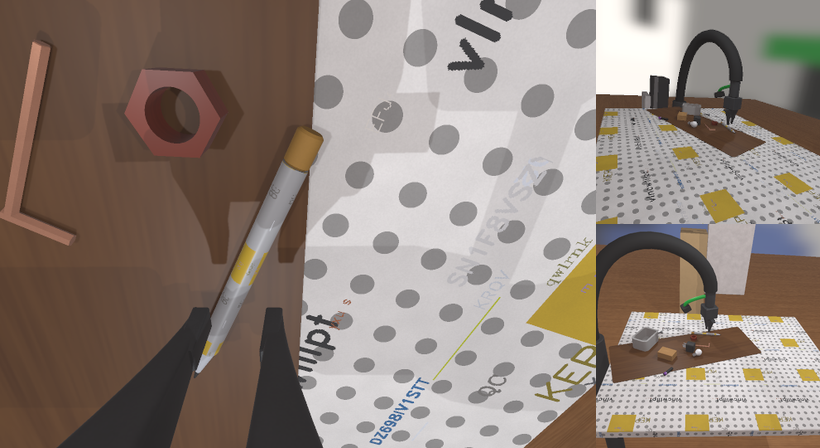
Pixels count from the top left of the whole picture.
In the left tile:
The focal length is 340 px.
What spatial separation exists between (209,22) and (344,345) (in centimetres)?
14.7

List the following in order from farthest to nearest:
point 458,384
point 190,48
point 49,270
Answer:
point 458,384 → point 49,270 → point 190,48

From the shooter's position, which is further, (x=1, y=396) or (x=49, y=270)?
(x=1, y=396)

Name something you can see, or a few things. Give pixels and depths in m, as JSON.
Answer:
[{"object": "pen", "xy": [262, 235], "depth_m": 0.129}, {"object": "hex key", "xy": [25, 148], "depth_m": 0.120}, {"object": "nut", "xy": [155, 121], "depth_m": 0.112}]

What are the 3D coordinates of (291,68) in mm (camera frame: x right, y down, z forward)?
(-2, -51, 112)

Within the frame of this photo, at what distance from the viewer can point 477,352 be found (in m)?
0.171

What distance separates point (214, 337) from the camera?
0.498ft

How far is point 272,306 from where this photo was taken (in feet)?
0.514

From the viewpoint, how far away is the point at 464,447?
206 millimetres

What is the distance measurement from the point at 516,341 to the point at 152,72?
19.3cm

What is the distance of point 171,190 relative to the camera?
13.1cm

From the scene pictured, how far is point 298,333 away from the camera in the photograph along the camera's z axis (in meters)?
0.164

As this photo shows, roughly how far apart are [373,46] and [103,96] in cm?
9.1

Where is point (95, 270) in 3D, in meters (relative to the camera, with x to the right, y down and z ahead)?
(-0.088, 0.020, 0.148)

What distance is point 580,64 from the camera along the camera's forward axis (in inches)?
4.41

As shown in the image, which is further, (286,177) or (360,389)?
(360,389)

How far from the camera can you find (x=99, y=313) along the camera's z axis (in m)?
0.159

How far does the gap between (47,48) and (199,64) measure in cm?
4.6
